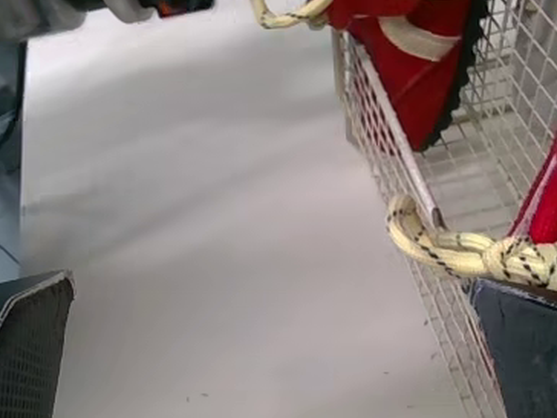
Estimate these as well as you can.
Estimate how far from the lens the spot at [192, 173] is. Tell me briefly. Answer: The distance between the lens and the spot at [192, 173] is 37.4 centimeters.
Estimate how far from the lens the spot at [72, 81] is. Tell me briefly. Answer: The distance between the lens and the spot at [72, 81] is 46.5 centimeters.
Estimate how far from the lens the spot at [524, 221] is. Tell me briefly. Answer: The distance between the lens and the spot at [524, 221] is 13.9 centimeters.
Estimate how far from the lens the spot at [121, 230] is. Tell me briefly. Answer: The distance between the lens and the spot at [121, 230] is 35.5 centimeters.
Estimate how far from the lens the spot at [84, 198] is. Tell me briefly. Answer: The distance between the lens and the spot at [84, 198] is 37.8 centimeters.
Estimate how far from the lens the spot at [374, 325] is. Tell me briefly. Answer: The distance between the lens and the spot at [374, 325] is 28.6 centimeters.
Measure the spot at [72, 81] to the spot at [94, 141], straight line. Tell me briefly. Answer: The distance separating the spot at [72, 81] and the spot at [94, 141] is roughly 8.0 centimeters.
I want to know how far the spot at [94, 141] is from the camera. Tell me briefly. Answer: From the viewpoint of this photo, the spot at [94, 141] is 41.3 centimeters away.
